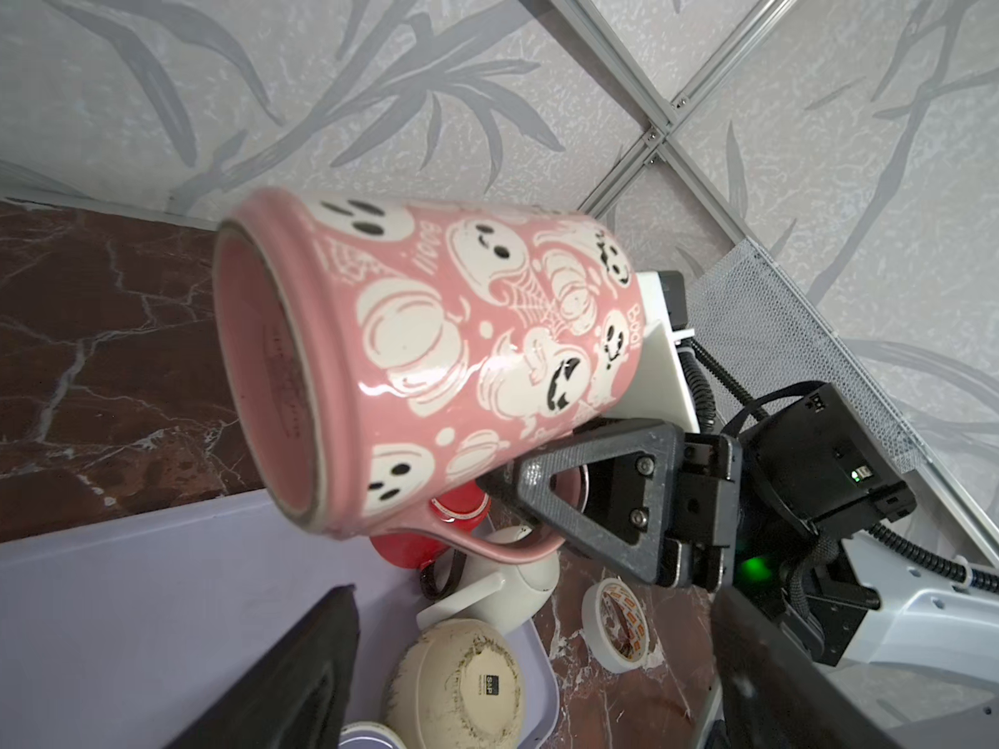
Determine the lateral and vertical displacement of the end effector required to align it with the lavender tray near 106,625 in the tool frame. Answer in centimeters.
25.4 left, 14.9 down
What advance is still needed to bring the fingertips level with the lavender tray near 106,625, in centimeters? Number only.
10.1
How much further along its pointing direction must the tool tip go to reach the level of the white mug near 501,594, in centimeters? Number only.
16.9
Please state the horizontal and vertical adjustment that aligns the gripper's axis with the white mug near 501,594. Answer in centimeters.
2.8 left, 21.5 down
